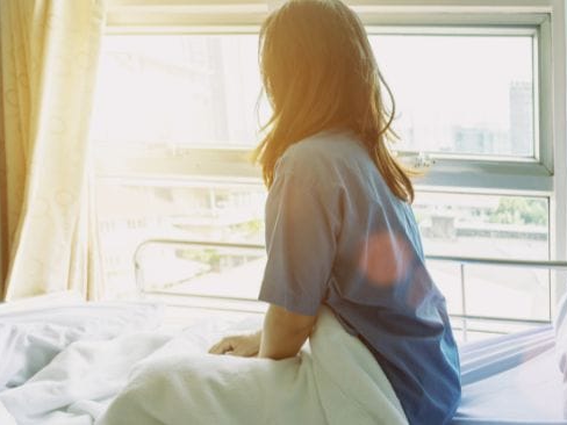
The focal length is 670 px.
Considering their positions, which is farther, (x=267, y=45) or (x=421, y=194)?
(x=421, y=194)

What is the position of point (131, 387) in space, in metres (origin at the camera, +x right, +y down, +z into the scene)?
(-0.23, 0.26, 1.02)

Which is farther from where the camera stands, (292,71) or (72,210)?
(72,210)

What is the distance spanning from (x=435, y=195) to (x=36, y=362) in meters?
1.42

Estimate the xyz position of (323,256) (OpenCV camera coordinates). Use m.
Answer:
(0.06, 0.07, 1.03)

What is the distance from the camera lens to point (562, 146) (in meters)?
1.97

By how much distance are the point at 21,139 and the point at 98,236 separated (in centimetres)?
44

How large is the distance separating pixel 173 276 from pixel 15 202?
690 mm

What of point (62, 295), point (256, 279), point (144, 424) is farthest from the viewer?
point (256, 279)

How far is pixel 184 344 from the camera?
4.64 ft

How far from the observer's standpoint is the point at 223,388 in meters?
1.02

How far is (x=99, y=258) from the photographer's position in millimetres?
2544

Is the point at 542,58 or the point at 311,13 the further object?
the point at 542,58

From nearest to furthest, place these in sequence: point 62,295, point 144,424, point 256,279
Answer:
point 144,424
point 62,295
point 256,279

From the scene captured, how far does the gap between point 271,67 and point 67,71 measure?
147 cm

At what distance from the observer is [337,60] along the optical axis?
3.63ft

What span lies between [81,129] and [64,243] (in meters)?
0.41

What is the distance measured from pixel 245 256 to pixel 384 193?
1.66 metres

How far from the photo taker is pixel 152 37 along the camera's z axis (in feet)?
8.79

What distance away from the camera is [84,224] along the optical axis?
248 cm

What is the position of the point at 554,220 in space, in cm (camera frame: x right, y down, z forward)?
(86, 2, 207)

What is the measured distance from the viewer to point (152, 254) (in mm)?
2849

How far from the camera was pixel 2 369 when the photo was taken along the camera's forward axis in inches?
51.7
